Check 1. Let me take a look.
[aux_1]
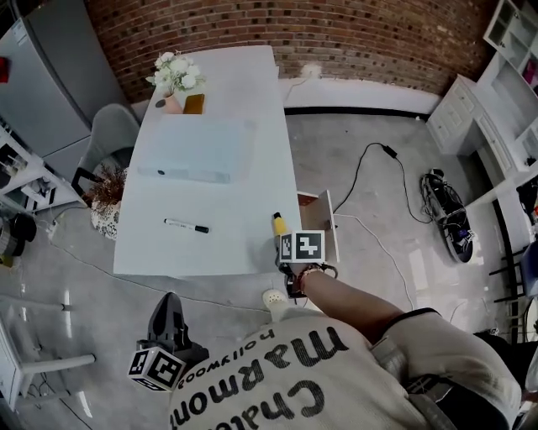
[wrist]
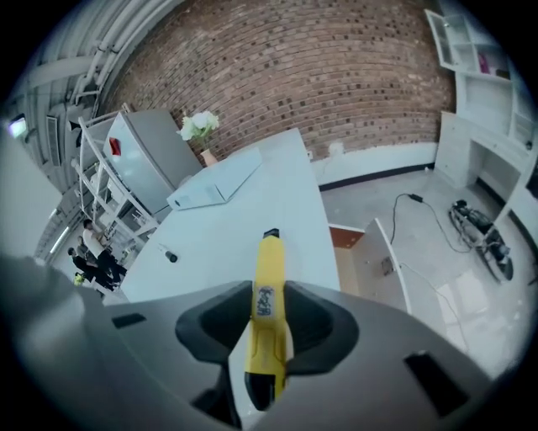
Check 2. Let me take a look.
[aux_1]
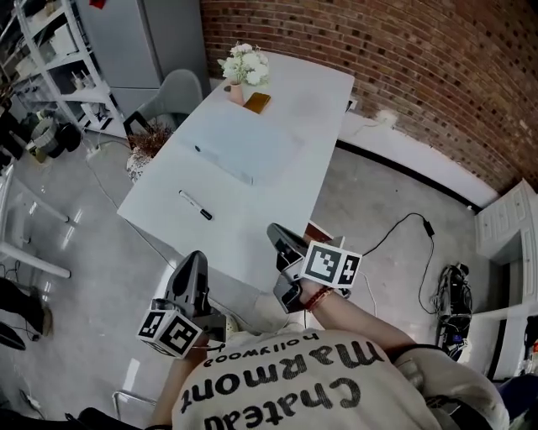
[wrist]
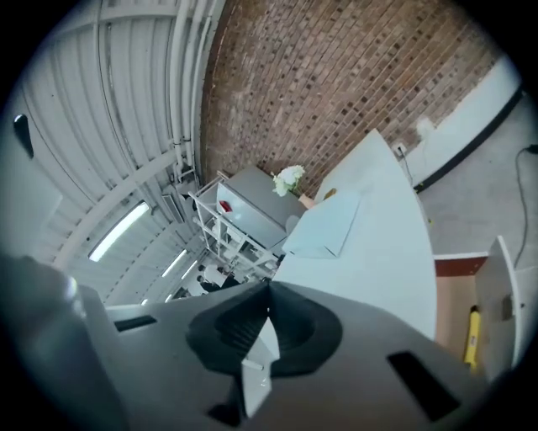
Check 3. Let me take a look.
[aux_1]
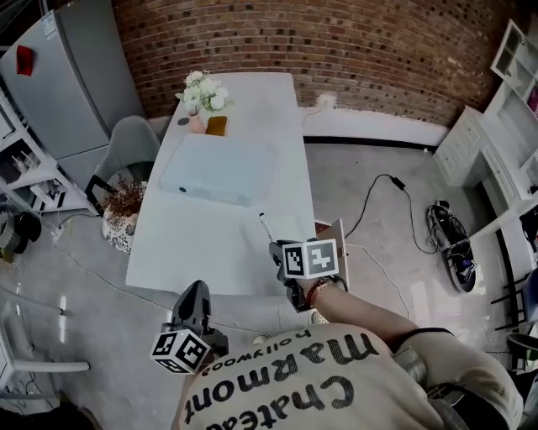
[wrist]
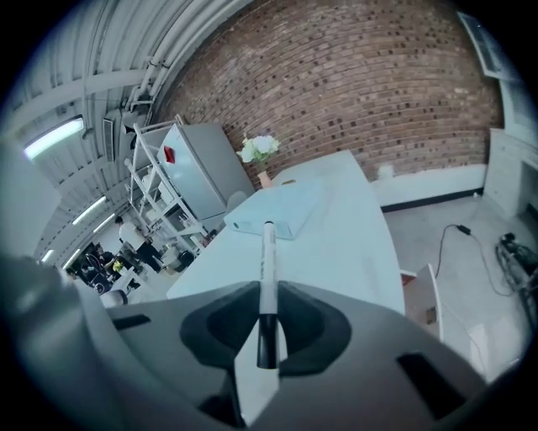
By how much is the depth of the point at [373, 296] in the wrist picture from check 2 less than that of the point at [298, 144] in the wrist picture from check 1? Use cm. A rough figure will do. 33
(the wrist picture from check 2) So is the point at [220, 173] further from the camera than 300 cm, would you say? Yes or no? no
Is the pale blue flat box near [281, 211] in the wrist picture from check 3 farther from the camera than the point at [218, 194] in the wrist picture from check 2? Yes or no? no
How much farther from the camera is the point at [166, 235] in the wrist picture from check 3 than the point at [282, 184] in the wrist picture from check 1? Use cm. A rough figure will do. 188
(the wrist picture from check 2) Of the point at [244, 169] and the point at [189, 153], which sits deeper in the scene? point at [189, 153]
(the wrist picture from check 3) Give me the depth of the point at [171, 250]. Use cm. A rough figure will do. 208
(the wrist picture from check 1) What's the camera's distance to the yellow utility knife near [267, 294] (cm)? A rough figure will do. 10
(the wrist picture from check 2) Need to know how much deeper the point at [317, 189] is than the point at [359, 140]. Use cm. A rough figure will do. 56
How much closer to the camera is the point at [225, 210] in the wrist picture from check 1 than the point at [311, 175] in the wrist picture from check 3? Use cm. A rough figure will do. 40
